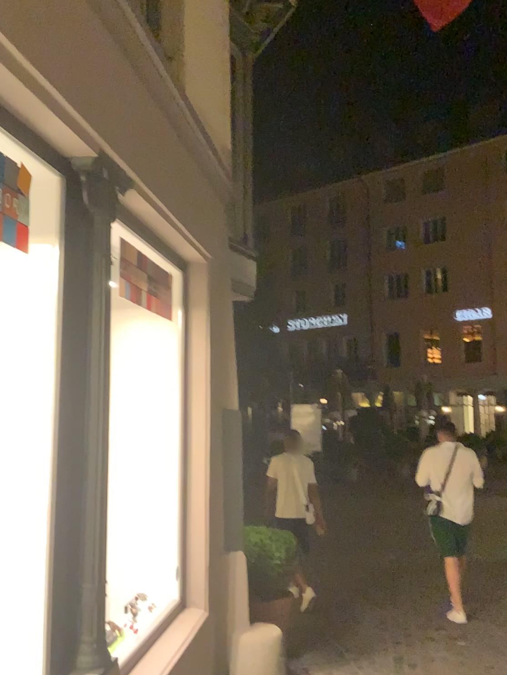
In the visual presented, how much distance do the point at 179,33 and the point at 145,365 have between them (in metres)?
2.06

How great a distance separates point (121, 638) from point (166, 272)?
2161mm

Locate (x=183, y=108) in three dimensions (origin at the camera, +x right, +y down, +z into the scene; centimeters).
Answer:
(-39, -127, 406)

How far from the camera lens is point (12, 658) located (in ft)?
8.80

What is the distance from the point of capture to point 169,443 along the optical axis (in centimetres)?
475

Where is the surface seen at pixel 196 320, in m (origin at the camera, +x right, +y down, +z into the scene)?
(-0.38, -0.12, 4.94)

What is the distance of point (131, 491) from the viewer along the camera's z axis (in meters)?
4.78

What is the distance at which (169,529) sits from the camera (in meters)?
4.68

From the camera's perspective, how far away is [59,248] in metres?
2.76

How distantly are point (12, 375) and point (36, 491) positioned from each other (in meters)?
0.45

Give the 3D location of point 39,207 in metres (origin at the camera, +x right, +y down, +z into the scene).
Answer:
(-0.77, -0.46, 2.62)

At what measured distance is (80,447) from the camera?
2861 millimetres

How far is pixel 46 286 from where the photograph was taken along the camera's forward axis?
2797 mm

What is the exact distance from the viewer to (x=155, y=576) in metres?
4.64

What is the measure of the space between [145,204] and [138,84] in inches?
22.1

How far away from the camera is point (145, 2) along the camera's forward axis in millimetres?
3930
